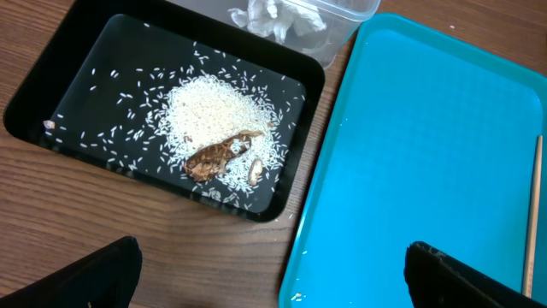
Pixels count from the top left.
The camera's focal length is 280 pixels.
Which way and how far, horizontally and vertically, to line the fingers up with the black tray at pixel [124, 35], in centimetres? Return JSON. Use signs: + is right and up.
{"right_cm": -17.2, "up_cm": 5.6}
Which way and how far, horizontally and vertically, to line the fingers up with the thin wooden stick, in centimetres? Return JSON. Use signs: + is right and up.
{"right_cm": 30.3, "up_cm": -18.5}
